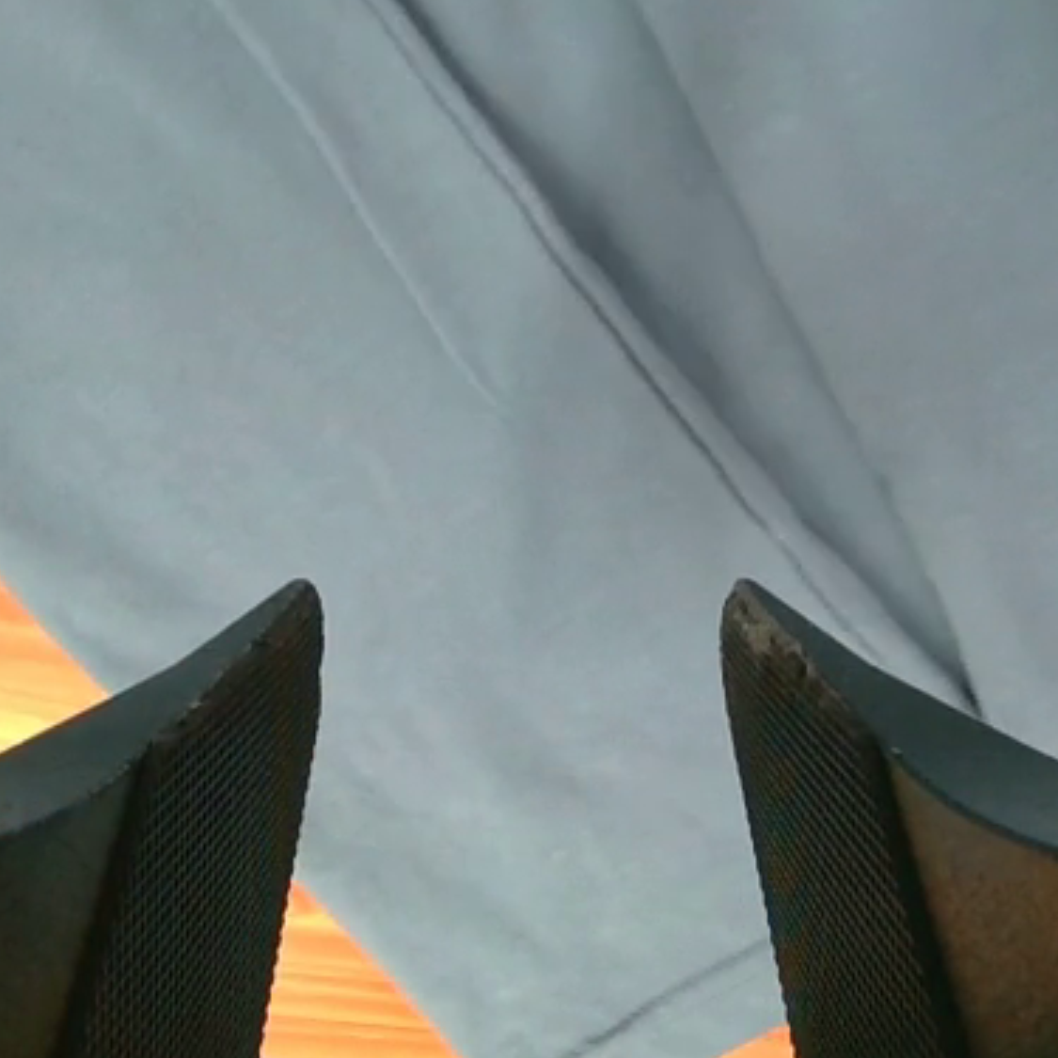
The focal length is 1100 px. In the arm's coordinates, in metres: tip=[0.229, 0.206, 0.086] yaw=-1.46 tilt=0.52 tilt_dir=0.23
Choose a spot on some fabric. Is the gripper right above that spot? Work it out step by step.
Fabric: at (520, 221)
Spot straight below the gripper: (550, 451)
Offset right in the picture ≈ -0.005 m
Offset up in the picture ≈ 0.045 m
Picture right, in the arm's axes = (cos(yaw), sin(yaw)) = (cos(-1.46), sin(-1.46)) = (0.111, -0.994)
Picture up, in the arm's axes = (-sin(yaw), cos(yaw)) = (0.994, 0.111)
Move = offset right · picture right + offset up · picture up = -0.005 · (0.111, -0.994) + 0.045 · (0.994, 0.111) = (0.044, 0.010) m
Target = tip + move = (0.229, 0.206) + (0.044, 0.010) = (0.273, 0.216) m
Length of the move = √(0.044² + 0.010²) = 0.045 m
Lined up (within 0.02 m)? 0.045 ≥ 0.02, so no
